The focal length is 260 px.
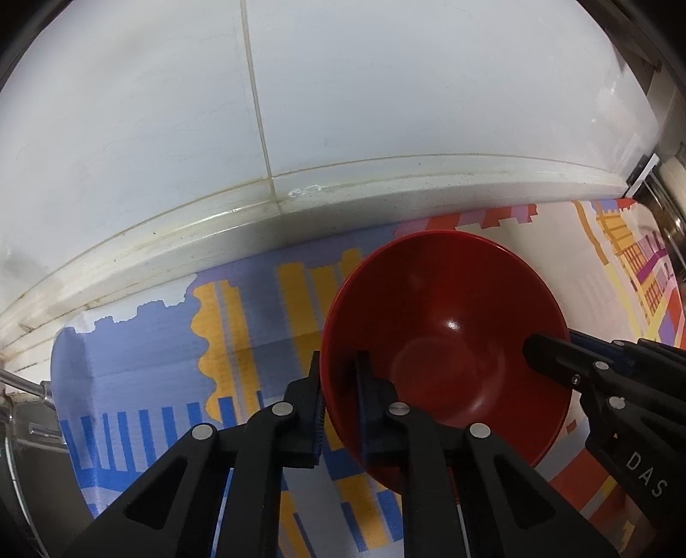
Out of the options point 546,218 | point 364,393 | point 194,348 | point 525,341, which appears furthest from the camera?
point 546,218

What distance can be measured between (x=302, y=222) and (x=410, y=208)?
0.08 meters

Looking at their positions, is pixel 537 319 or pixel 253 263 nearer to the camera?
pixel 537 319

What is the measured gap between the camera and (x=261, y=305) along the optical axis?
0.521 feet

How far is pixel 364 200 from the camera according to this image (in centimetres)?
16.3

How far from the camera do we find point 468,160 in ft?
0.56

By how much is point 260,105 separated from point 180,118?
0.132 feet

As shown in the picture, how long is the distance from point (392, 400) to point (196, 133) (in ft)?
0.48

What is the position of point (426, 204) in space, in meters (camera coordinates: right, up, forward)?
(0.064, 0.065, 0.180)

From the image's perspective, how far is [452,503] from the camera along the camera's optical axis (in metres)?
0.04

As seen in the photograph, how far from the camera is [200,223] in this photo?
143mm

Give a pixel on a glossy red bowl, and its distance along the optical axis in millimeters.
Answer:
(446,326), 142 millimeters

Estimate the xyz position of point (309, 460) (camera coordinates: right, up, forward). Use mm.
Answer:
(-9, -47, 63)

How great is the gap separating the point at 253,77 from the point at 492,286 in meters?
0.16

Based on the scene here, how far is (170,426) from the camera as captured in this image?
4.91 inches

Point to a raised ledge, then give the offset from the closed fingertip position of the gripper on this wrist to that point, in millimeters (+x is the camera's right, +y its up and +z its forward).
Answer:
[343,193], offset (2, 98, 29)

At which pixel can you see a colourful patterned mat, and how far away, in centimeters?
[150,343], 14.2 centimeters

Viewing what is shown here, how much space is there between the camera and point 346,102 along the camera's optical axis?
112mm

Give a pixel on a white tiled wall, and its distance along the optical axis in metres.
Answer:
(386, 86), 0.107 metres

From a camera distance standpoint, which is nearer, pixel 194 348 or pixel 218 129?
pixel 218 129

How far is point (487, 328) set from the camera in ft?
0.43
